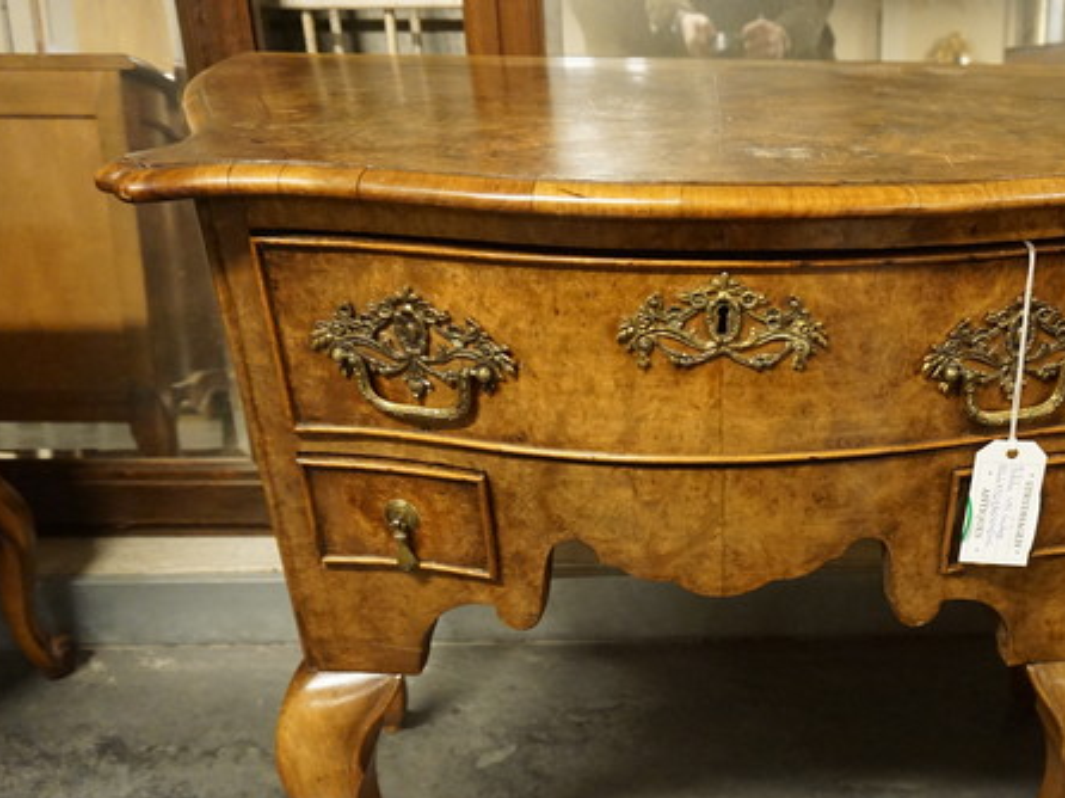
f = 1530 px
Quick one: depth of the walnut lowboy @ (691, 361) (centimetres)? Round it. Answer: 100 cm or so.
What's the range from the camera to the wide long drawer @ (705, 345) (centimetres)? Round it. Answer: The depth is 100 cm.
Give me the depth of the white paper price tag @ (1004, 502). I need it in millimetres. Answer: It's roughly 1078 mm from the lens.
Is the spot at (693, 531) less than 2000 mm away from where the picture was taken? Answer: yes
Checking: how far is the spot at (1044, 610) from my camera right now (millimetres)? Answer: It's about 1155 mm away.
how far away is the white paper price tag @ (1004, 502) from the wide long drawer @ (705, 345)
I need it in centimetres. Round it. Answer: Just about 24 cm.
